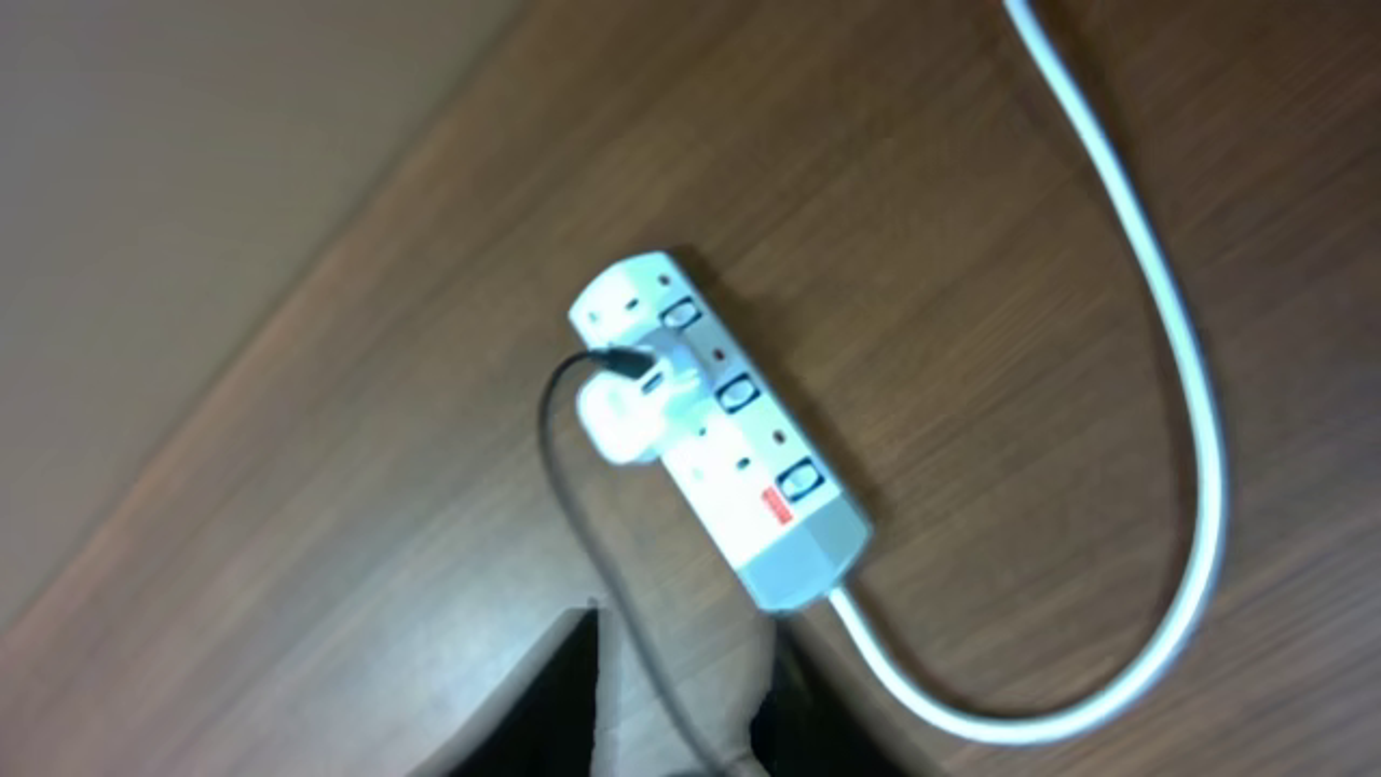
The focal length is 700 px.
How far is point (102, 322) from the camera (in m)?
0.482
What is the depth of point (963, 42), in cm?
34.9
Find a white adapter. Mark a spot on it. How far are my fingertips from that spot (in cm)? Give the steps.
Where the fingertips would meet: pixel (682, 643), depth ≈ 9.5 cm
White adapter: pixel (698, 417), depth ≈ 35.1 cm
Ahead = object depth - fingertip depth = 35.1 - 9.5 = 25.6 cm
Right of the fingertips ≈ 0.7 cm
Down from the fingertips ≈ -1.9 cm
Distance = √(ahead² + right² + down²) = √(25.6² + 0.7² + (-1.9)²) = 25.7 cm
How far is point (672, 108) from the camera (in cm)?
41.7
